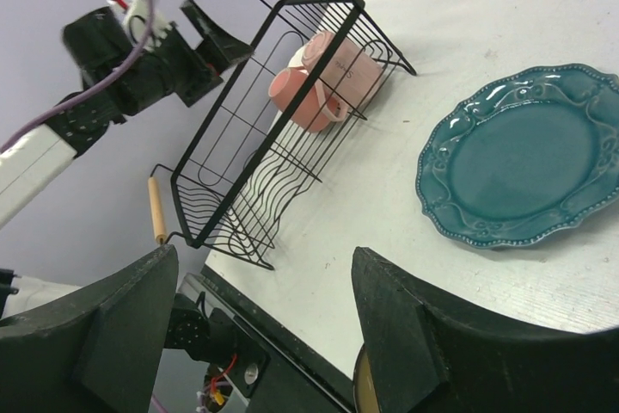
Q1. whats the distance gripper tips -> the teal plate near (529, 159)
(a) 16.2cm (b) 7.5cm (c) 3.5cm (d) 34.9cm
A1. (d)

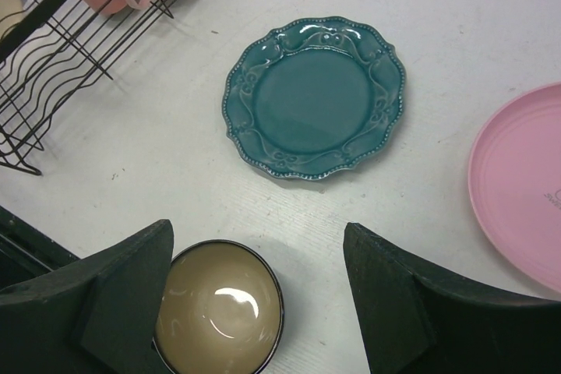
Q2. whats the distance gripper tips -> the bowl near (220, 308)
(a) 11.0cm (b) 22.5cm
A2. (b)

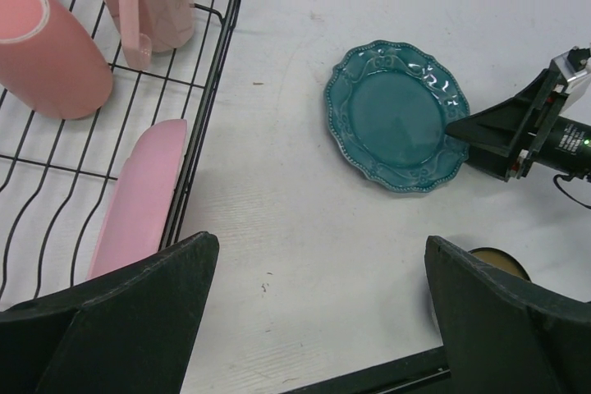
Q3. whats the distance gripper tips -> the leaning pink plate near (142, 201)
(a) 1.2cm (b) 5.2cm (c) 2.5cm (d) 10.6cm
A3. (d)

